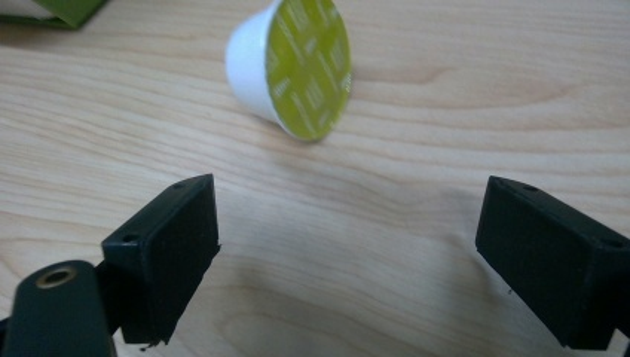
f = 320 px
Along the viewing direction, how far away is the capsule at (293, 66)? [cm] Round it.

About 11 centimetres

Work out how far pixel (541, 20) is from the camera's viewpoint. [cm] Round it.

About 16 centimetres

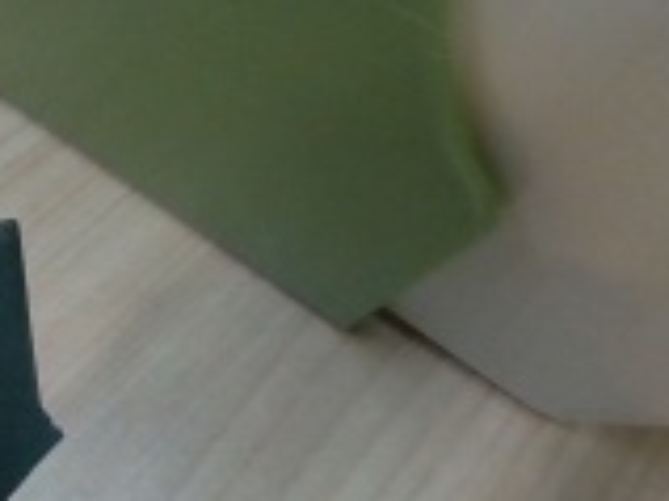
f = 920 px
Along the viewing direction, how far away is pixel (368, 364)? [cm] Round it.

About 18 centimetres

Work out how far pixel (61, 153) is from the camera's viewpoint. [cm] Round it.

About 21 centimetres

